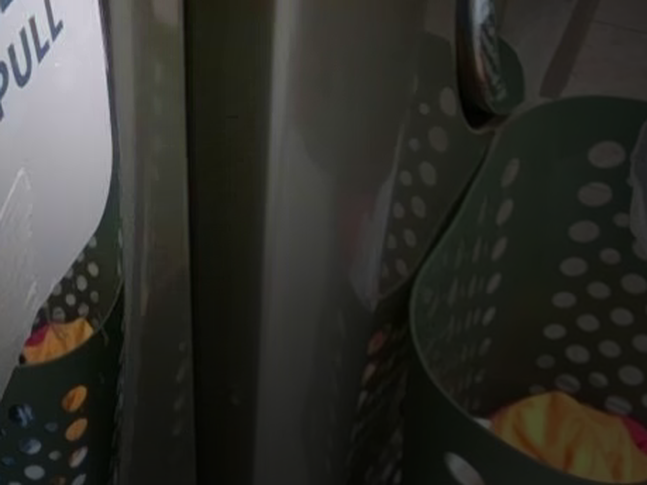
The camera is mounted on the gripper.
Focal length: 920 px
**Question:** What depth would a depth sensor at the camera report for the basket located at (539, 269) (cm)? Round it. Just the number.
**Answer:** 60

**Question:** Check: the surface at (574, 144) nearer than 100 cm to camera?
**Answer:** yes

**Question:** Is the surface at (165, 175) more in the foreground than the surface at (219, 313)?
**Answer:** yes

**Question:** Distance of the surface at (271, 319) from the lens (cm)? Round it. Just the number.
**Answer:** 31

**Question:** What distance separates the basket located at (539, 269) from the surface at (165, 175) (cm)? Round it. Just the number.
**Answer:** 39

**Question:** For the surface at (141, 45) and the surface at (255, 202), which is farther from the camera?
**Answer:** surface at (255, 202)

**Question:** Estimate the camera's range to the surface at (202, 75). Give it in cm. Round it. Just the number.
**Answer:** 24

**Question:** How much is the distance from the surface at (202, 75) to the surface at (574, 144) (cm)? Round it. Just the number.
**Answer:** 35

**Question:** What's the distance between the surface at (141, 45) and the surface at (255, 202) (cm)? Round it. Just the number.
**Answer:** 7

